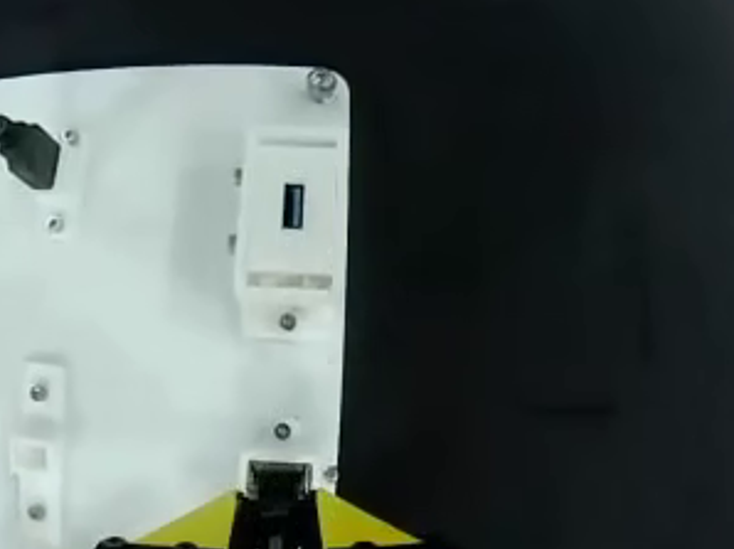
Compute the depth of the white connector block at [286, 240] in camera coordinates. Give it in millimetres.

135 mm

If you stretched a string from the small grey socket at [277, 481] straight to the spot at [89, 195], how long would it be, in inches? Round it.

4 in

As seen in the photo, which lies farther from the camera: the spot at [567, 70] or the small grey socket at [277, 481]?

the spot at [567, 70]

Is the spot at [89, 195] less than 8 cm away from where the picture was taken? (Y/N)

N

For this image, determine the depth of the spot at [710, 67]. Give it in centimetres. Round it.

21 cm

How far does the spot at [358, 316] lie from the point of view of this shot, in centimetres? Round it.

16 cm

